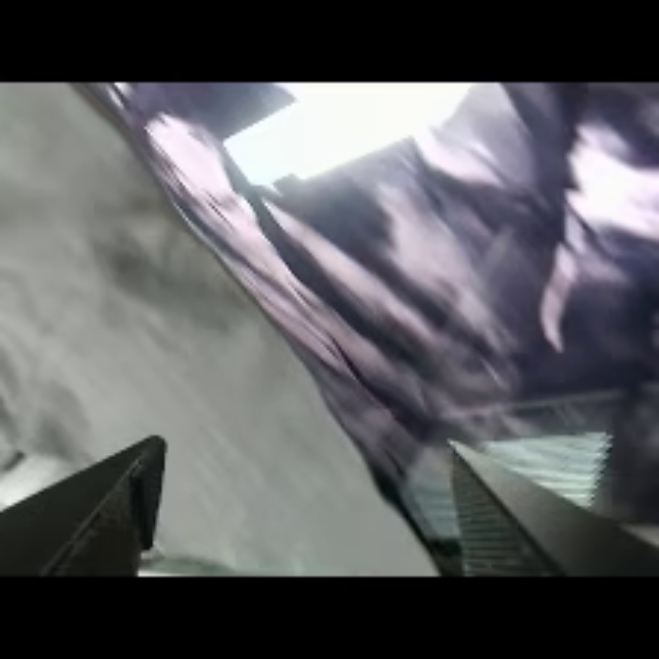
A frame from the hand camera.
Distance of the spot at (513, 248) from the lens? I need it in metres. Answer in JSON. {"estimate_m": 0.193}
What is the depth value of the spot at (354, 192)? I need it in metres. Answer in JSON. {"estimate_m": 0.209}
How far is the spot at (339, 404) from where the picture was taken? I need it in metres. Answer in JSON. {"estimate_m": 0.275}
